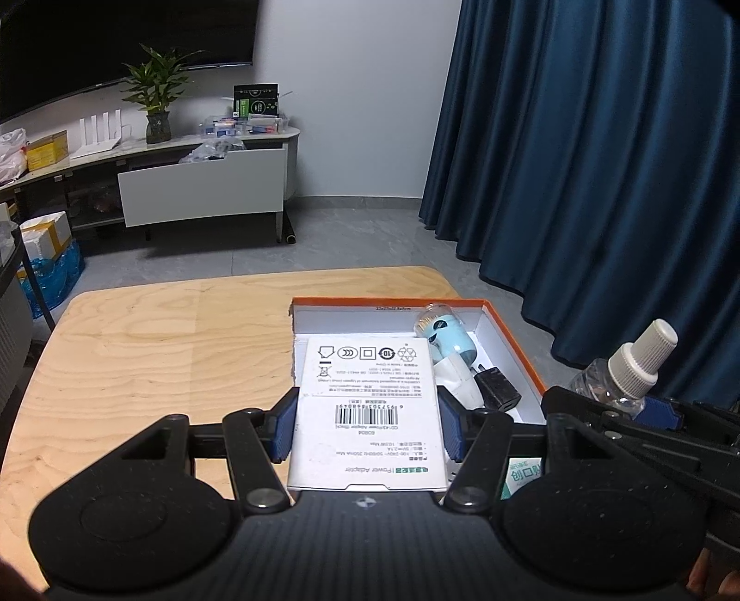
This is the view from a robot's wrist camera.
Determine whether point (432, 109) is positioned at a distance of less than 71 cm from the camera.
No.

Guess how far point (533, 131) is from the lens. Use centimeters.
95.4

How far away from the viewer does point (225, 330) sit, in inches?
14.6

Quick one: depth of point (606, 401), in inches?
5.4

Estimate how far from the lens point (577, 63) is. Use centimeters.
73.0

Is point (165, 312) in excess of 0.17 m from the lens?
Yes.

